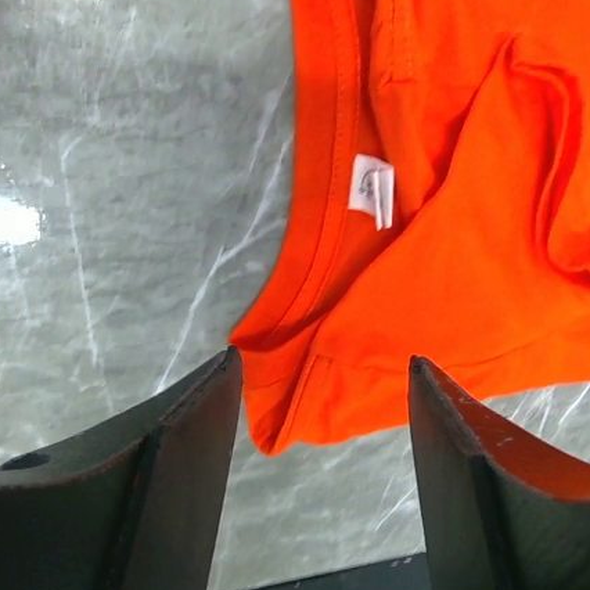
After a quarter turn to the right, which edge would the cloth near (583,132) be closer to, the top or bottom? bottom
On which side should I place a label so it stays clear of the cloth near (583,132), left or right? left
